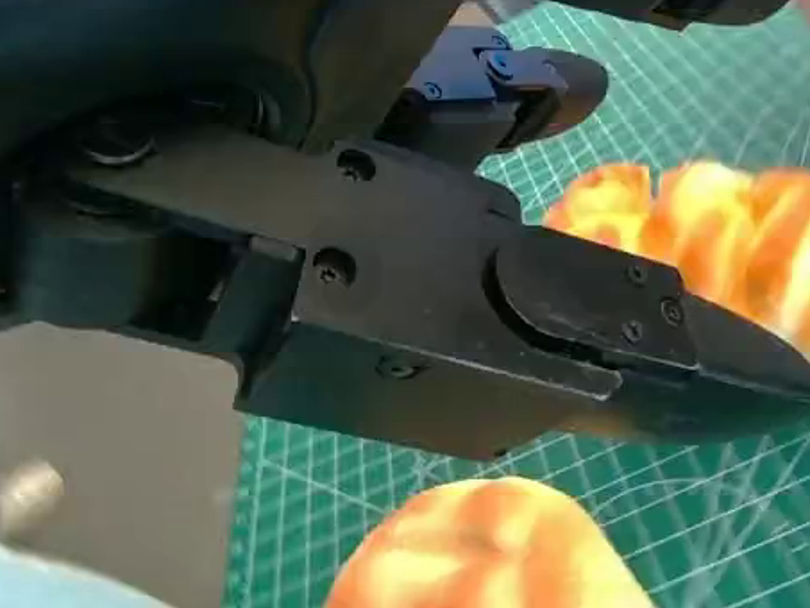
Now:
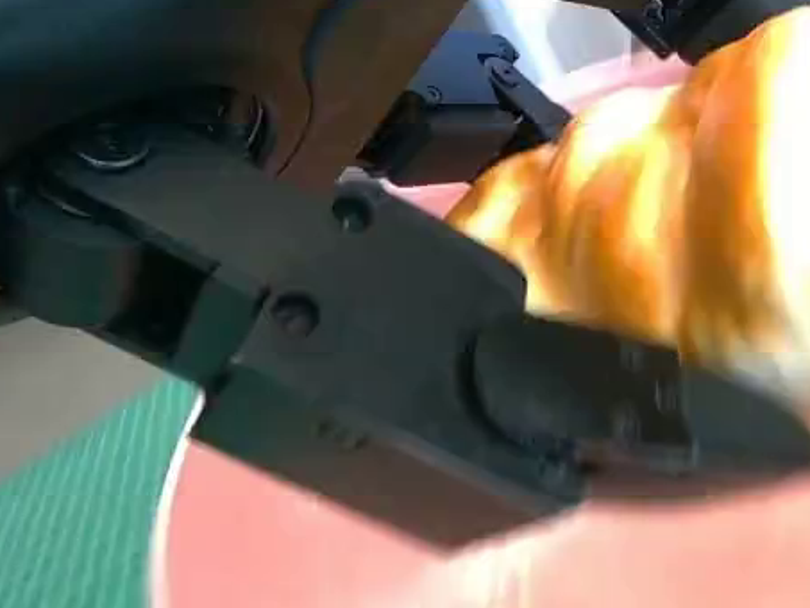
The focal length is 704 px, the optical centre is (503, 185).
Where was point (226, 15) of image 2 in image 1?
on the gripper
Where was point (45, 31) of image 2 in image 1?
on the gripper
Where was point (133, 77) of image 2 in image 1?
on the gripper
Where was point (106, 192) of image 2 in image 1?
on the gripper
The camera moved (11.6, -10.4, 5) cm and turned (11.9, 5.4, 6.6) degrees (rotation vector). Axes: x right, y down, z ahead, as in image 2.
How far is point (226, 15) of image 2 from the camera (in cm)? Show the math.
In image 1: it moves with the camera, so can't triangulate
Estimated depth ≈ 5.9 cm
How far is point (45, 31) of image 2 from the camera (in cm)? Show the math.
In image 1: it moves with the camera, so can't triangulate
Estimated depth ≈ 5.1 cm
